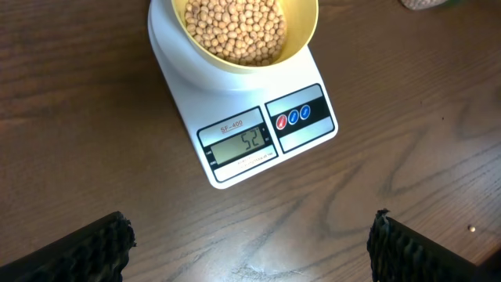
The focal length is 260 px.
Prompt: In this image, is the bowl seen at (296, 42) less than 83 mm from the tips of the fingers? (Y/N)
Response: N

Prompt: How far forward until the jaws are level with the scale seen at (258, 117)? Roughly is fine.
Response: 168 mm

